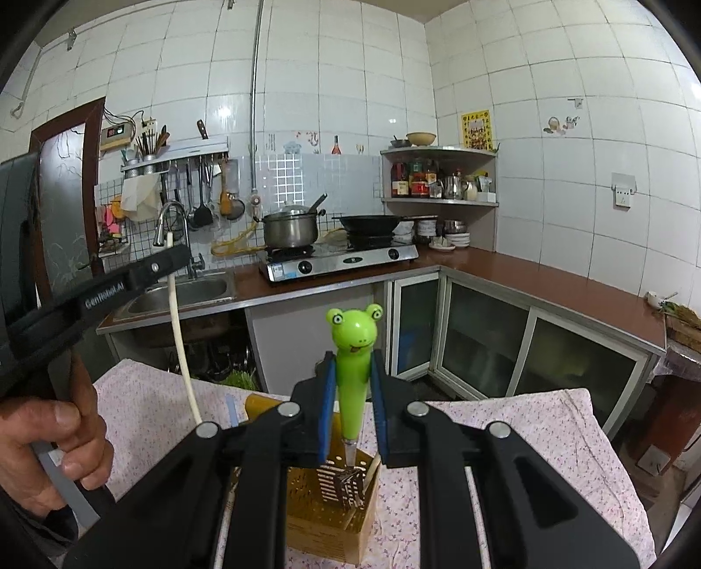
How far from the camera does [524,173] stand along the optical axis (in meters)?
1.23

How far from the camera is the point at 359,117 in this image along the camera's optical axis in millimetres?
1464

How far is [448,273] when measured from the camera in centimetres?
123.2

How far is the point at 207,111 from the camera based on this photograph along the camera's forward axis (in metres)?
1.06

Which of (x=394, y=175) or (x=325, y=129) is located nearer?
(x=325, y=129)

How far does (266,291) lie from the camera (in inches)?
38.12

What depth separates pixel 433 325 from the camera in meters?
1.39

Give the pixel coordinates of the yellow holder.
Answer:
(329,517)

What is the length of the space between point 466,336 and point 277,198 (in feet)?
4.07

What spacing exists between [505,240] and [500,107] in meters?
0.88

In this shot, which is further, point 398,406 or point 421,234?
point 421,234

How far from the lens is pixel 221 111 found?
1.09 metres

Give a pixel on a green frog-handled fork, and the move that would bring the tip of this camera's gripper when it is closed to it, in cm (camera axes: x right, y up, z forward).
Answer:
(354, 350), offset (0.0, 0.9, -1.2)

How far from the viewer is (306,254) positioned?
1.13m

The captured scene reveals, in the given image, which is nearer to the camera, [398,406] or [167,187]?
[398,406]

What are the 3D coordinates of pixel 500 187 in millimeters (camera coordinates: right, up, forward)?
(927, 633, 1412)

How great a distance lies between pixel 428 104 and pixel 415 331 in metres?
1.68

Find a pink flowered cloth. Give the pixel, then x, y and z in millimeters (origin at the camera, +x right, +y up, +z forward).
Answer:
[548,438], at (310, -236, 289)

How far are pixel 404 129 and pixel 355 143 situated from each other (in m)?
0.42

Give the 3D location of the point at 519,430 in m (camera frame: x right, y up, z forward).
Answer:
(0.267, -0.226, 0.321)
